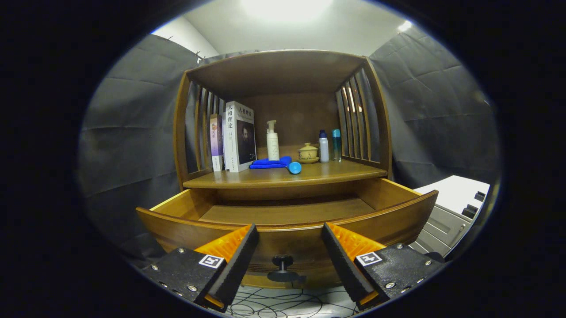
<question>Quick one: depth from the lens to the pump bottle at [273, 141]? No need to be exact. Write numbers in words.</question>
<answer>five hundred forty millimetres</answer>
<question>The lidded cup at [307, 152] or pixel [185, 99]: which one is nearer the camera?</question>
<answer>pixel [185, 99]</answer>
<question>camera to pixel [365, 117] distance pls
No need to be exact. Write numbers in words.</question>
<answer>three hundred seventy-two millimetres</answer>
